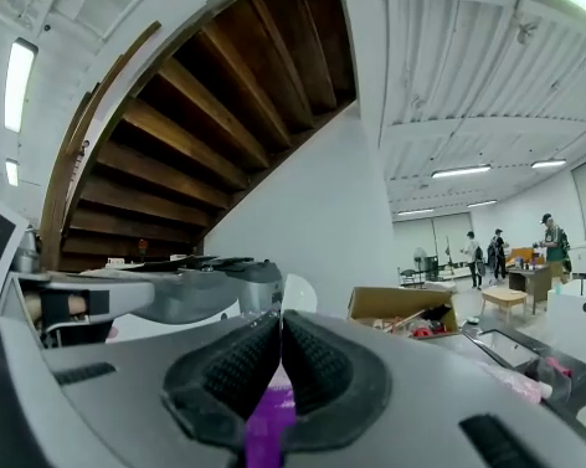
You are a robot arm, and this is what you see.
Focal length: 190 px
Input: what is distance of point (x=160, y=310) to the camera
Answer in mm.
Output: Estimated at 379 millimeters.
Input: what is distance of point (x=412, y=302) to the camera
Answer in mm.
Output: Estimated at 894 millimeters.
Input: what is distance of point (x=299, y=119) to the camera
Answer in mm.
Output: Estimated at 1402 millimeters.
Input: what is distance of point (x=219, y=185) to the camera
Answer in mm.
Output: Estimated at 1546 millimeters.
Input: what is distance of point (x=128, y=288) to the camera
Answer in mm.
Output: Estimated at 124 millimeters.
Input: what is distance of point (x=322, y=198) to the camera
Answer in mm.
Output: Estimated at 1540 millimeters.
